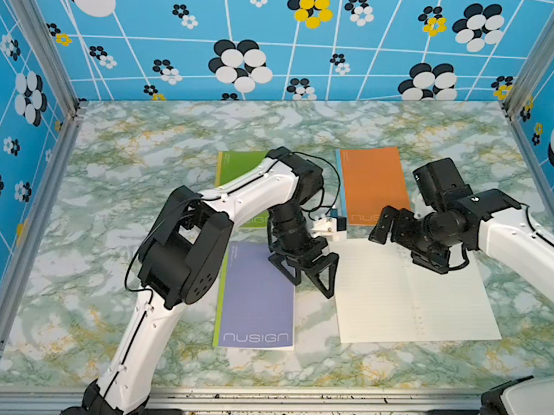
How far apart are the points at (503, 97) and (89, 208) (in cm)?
109.8
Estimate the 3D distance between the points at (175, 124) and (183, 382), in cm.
61.0
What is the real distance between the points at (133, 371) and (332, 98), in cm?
85.1
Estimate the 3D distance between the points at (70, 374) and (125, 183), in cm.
41.1
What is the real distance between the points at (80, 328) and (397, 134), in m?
0.832
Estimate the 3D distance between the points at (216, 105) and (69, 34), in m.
0.395
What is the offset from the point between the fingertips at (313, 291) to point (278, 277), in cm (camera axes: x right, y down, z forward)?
-6.4, -1.7, 3.1
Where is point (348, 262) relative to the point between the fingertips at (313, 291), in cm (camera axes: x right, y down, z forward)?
6.8, -5.0, 1.5
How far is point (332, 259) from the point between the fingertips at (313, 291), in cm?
9.9
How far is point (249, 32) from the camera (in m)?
1.110
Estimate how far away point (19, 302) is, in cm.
91.4
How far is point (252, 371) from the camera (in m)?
0.818
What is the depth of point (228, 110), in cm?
122.4
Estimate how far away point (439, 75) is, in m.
1.206
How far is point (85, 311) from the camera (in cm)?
88.5
